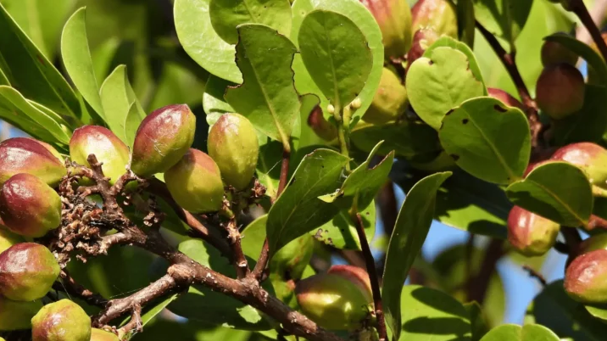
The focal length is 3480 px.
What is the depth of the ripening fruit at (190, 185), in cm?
108.9
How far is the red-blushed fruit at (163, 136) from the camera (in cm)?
108.0
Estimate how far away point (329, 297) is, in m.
1.129
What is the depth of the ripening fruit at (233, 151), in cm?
109.8
